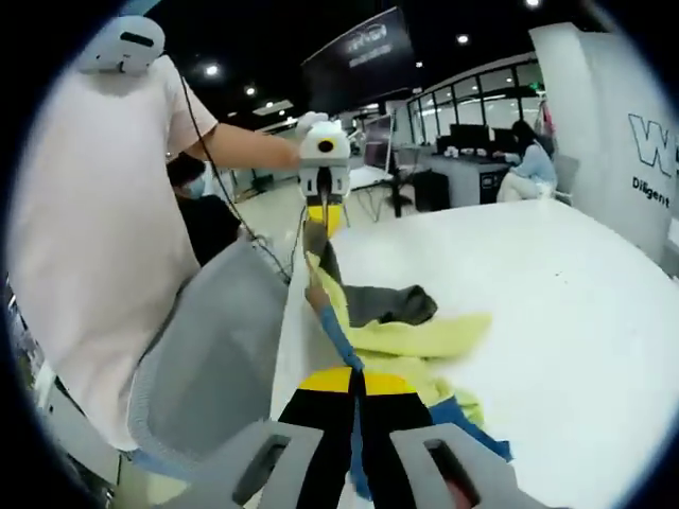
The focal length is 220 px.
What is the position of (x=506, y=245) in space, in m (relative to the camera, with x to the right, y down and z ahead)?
(0.405, -0.051, 0.487)

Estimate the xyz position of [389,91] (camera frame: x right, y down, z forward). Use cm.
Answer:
(12.7, -57.9, 57.9)

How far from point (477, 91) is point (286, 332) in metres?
5.045

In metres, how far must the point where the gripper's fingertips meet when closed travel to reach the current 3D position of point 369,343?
0.185

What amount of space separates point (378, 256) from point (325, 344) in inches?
11.16

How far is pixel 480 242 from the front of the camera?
524 mm

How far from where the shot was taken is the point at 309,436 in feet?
0.168

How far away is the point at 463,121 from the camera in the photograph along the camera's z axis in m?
3.773

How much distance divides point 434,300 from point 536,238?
1.400 feet

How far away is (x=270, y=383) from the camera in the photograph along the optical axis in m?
0.296

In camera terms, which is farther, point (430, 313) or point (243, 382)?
point (430, 313)

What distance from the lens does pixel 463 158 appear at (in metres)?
2.116

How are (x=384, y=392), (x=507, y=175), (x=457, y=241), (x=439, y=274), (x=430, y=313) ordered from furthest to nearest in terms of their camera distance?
1. (x=507, y=175)
2. (x=457, y=241)
3. (x=439, y=274)
4. (x=430, y=313)
5. (x=384, y=392)

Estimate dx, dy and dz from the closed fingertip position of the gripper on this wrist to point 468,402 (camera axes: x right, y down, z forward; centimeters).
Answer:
(12.6, 10.7, 7.5)

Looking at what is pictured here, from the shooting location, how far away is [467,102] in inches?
131.58

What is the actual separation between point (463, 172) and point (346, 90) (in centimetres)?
184.8

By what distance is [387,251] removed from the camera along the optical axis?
56.7cm

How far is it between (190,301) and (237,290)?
0.099 m

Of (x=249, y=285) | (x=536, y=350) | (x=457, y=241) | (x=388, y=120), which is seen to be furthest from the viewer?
(x=388, y=120)

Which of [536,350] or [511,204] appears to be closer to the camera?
[536,350]

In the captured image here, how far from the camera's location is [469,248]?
19.98 inches

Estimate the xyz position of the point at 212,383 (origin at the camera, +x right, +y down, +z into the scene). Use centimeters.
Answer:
(-17.6, 15.0, 21.5)

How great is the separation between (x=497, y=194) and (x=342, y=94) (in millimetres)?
1955

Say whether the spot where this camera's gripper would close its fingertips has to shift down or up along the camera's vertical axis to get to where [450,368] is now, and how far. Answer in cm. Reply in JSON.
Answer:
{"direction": "down", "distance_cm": 8.5}

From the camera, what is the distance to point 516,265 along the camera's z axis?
1.344 ft

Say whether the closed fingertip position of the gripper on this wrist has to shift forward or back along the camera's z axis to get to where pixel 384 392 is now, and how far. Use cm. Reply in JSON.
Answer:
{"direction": "back", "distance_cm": 4.4}
